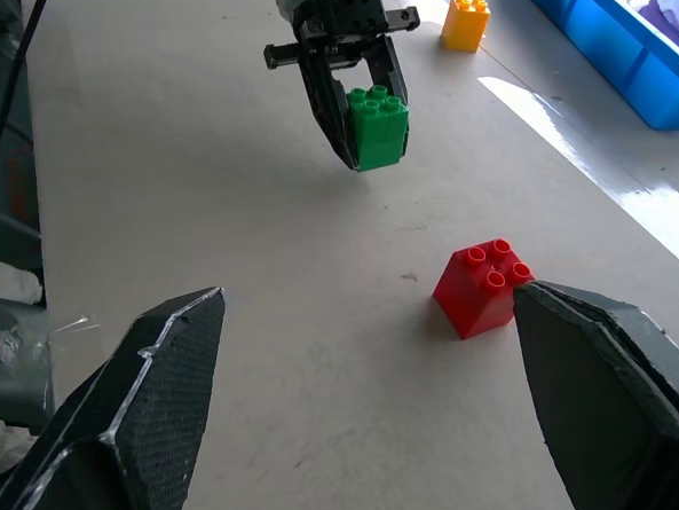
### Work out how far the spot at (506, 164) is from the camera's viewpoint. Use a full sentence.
The estimated depth of the spot at (506, 164) from the camera is 12.5 inches.

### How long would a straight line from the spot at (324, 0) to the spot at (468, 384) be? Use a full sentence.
Between the spot at (324, 0) and the spot at (468, 384), the distance is 8.5 inches.

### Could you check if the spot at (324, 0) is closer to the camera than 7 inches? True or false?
false

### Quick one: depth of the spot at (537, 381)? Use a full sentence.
Seen from the camera, the spot at (537, 381) lies at a depth of 3.6 inches.

